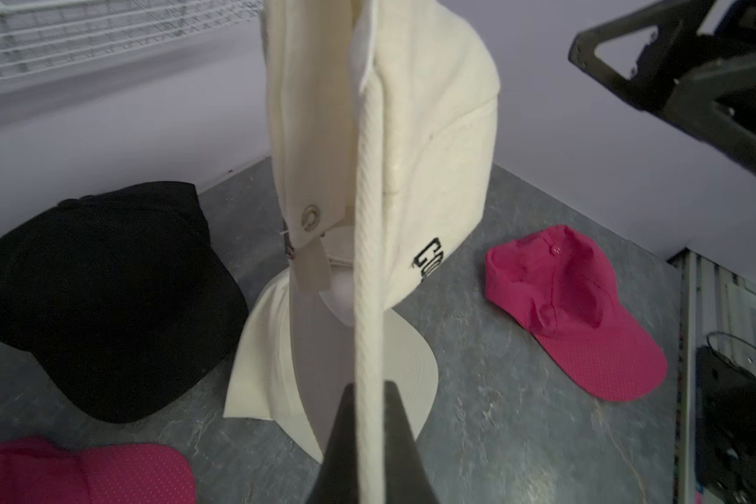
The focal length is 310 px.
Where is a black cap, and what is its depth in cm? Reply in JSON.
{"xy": [97, 299], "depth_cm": 28.7}
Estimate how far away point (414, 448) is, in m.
0.070
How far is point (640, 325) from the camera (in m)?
0.466
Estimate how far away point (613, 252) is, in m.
0.556
